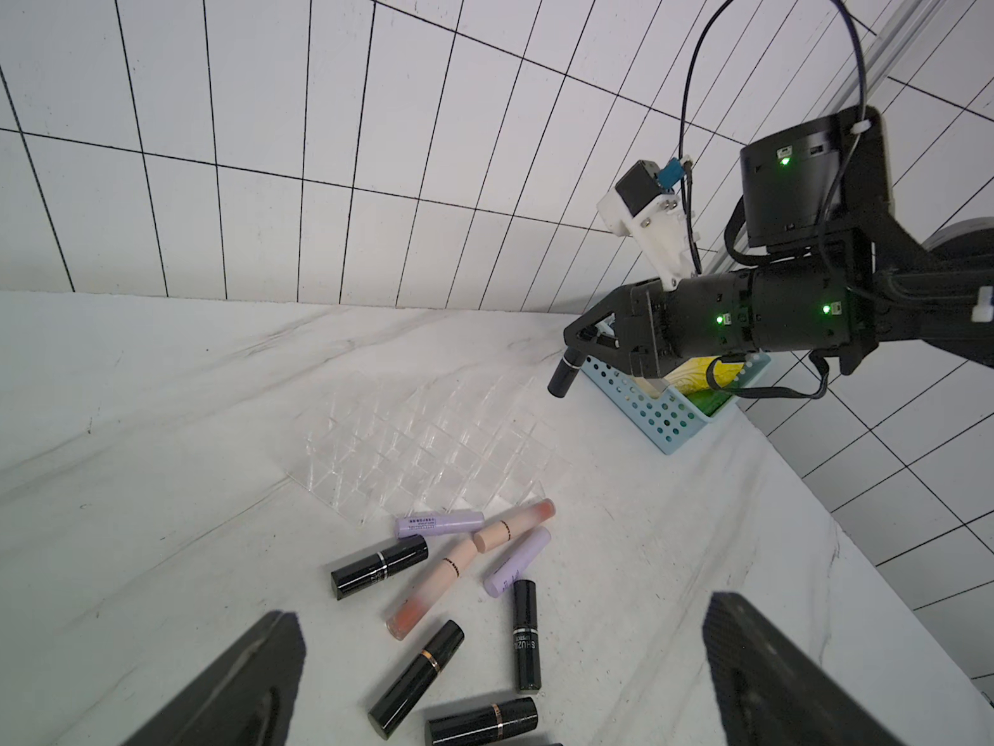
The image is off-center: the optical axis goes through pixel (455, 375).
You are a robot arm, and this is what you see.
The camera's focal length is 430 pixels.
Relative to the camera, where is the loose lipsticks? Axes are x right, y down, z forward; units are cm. (-4.3, 19.0, 29.5)
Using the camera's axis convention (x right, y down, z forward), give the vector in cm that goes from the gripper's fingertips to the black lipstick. (7.1, -5.4, 26.3)
